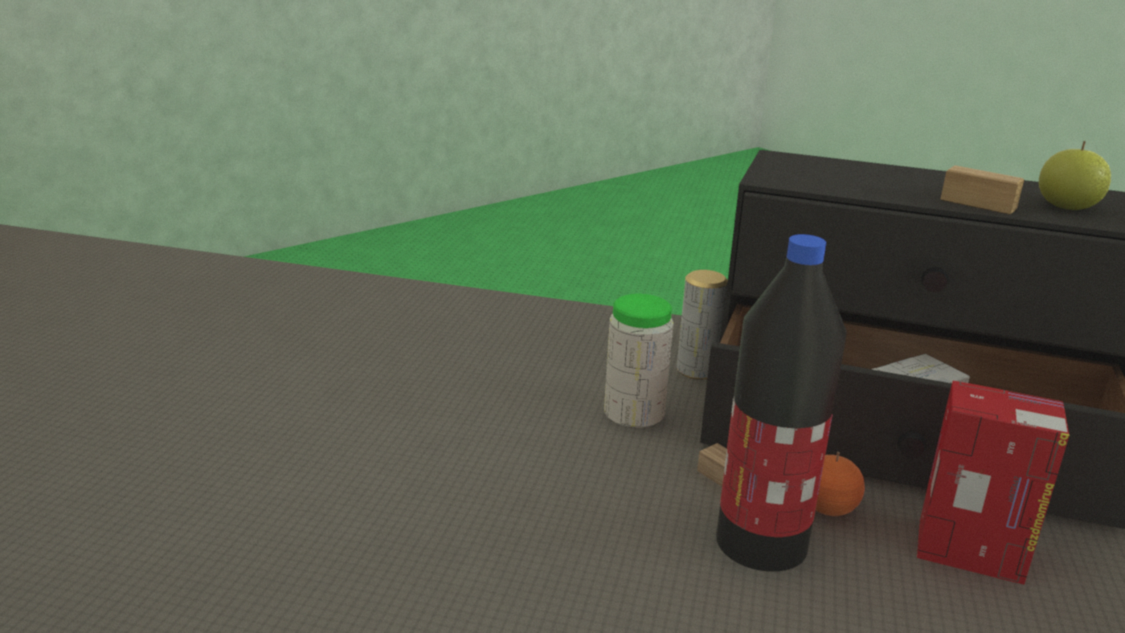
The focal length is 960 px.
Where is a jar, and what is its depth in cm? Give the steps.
Position in the image: (638, 360)
Endpoints: (631, 427), (644, 294)
Span in the image = sqrt((644 - 631)^2 + (427 - 294)^2) = 134 px
Actual span ≈ 15.4 cm
Distance from the camera = focal length * actual span / span in the image = 960 * 15.4 / 134 = 110.3 cm
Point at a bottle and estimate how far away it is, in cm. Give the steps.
Position in the image: (781, 414)
Endpoints: (733, 395), (833, 409)
Span in the image = sqrt((833 - 733)^2 + (409 - 395)^2) = 101 px
Actual span ≈ 8.6 cm
Distance from the camera = focal length * actual span / span in the image = 960 * 8.6 / 101 = 81.7 cm
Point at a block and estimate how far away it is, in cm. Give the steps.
Position in the image: (982, 189)
Endpoints: (944, 181), (1018, 197)
Span in the image = sqrt((1018 - 944)^2 + (197 - 181)^2) = 76 px
Actual span ≈ 7.7 cm
Distance from the camera = focal length * actual span / span in the image = 960 * 7.7 / 76 = 97.3 cm
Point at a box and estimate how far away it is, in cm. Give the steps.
Position in the image: (992, 480)
Endpoints: (972, 571), (1014, 392)
Span in the image = sqrt((1014 - 972)^2 + (571 - 392)^2) = 184 px
Actual span ≈ 17.4 cm
Distance from the camera = focal length * actual span / span in the image = 960 * 17.4 / 184 = 90.8 cm
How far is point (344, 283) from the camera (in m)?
1.472
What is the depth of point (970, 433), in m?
0.849
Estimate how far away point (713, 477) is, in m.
1.020
